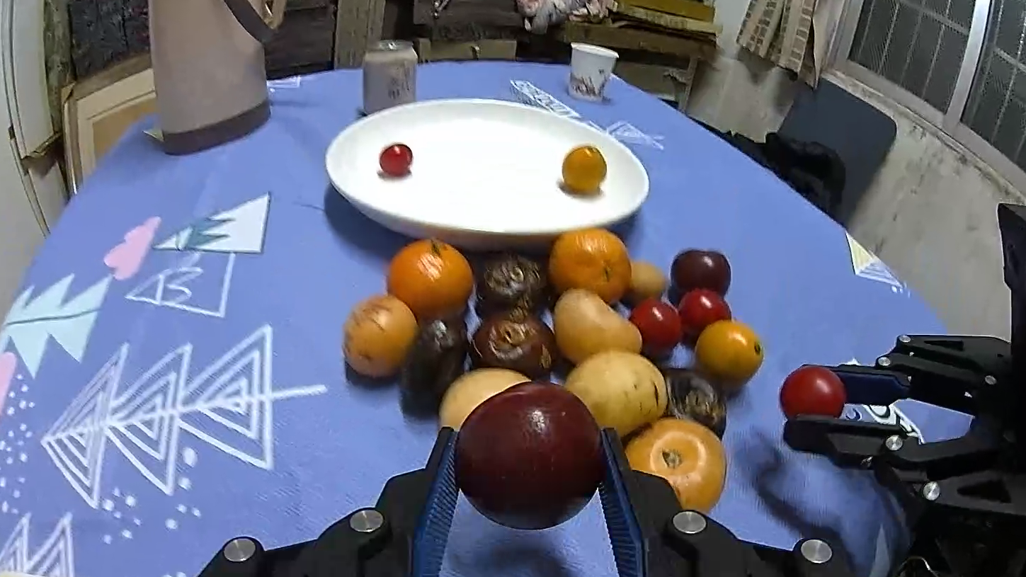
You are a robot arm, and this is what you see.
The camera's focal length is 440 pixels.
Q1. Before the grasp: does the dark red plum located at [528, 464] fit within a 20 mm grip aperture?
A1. no

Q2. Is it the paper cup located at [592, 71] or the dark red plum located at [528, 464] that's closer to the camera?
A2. the dark red plum

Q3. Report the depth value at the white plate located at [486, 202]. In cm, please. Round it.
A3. about 32 cm

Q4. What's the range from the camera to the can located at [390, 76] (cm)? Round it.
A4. about 41 cm

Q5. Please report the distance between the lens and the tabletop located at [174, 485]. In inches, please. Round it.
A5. about 5 in

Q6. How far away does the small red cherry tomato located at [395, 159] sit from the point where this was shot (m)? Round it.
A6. about 0.31 m

